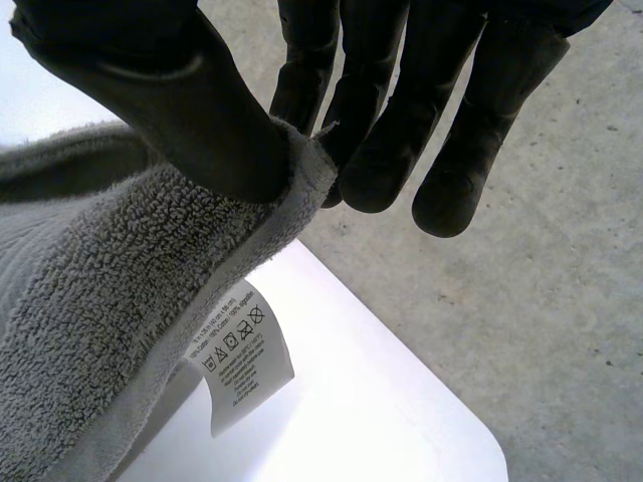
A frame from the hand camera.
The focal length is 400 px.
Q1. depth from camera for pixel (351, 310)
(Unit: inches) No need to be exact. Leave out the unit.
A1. 25

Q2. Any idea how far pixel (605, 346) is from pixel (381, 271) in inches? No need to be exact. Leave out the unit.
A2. 14

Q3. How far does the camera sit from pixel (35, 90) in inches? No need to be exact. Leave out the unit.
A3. 20

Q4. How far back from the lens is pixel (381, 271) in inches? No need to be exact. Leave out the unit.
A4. 27

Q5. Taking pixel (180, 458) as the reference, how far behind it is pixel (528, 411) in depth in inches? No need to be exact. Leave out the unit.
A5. 14

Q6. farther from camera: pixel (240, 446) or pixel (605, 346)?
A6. pixel (605, 346)

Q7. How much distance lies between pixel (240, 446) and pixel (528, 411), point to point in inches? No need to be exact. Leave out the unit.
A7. 21

